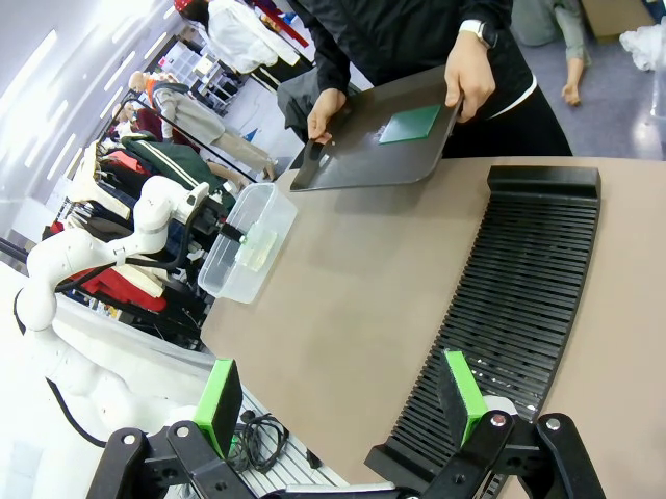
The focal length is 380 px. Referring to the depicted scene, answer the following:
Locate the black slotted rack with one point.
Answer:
[531, 281]

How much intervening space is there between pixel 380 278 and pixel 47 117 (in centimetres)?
542.0

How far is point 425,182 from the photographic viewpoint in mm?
708

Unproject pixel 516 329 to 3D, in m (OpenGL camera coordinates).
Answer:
(0.231, -0.091, -0.431)

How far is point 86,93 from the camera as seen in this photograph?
4.748 m

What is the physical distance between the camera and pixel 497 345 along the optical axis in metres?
0.439

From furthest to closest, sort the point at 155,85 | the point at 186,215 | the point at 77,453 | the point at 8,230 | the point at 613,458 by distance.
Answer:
the point at 8,230, the point at 155,85, the point at 77,453, the point at 186,215, the point at 613,458

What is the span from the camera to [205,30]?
2144 mm

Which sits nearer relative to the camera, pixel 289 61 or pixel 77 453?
pixel 77 453

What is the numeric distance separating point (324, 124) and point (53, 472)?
80.24 inches

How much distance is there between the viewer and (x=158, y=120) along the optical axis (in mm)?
3189

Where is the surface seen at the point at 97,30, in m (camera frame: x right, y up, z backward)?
(-3.015, 2.894, -3.468)

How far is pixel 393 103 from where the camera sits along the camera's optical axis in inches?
28.11

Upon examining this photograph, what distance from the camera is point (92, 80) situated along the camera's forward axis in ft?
15.176

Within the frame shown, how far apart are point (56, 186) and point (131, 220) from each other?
18.665ft

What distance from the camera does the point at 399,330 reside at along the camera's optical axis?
594mm

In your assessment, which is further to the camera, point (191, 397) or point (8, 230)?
point (8, 230)

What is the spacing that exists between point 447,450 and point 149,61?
27.395 ft
